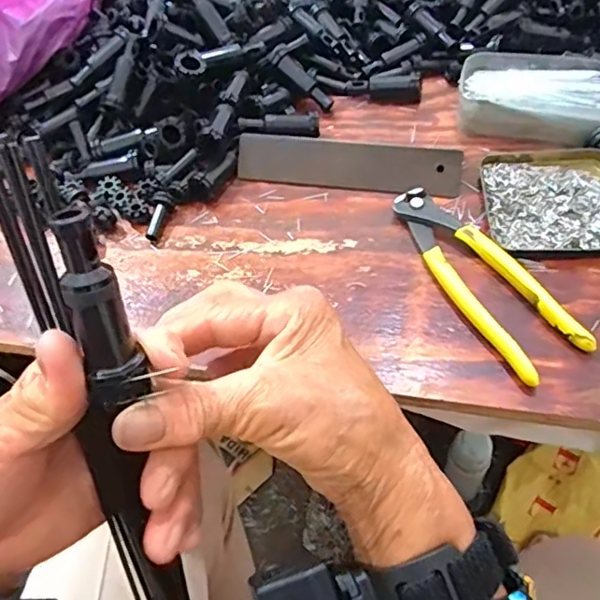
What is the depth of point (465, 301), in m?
0.378
